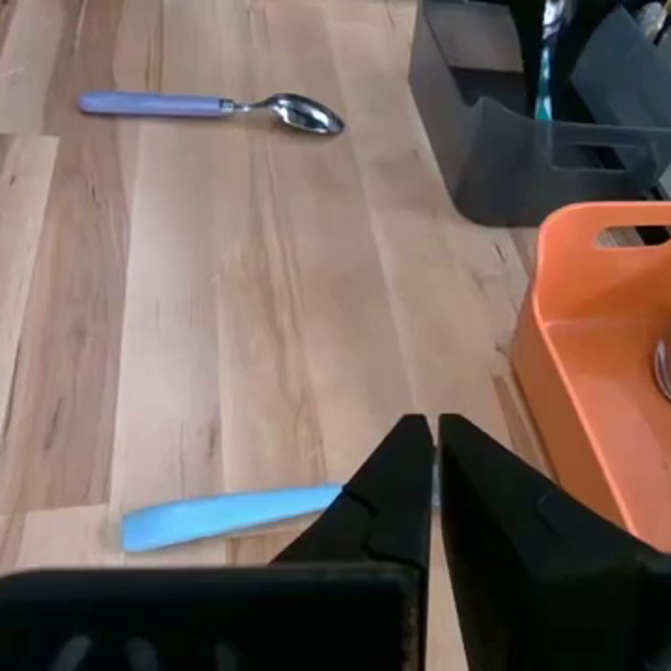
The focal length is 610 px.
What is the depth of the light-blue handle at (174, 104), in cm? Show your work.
True span: about 9.2 cm
Edge pixels: (79, 102), (231, 106)
Span in the image = sqrt((231 - 79)^2 + (106 - 102)^2) = 152 px
Depth = focal length * true span / span in the image = 610 * 9.2 / 152 = 36.9 cm
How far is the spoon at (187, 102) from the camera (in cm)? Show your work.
True span: about 15.8 cm
Edge pixels: (83, 93), (335, 116)
Span in the image = sqrt((335 - 83)^2 + (116 - 93)^2) = 253 px
Depth = focal length * true span / span in the image = 610 * 15.8 / 253 = 38.1 cm
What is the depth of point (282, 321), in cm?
30.5
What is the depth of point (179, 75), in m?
0.410
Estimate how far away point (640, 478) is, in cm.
28.6
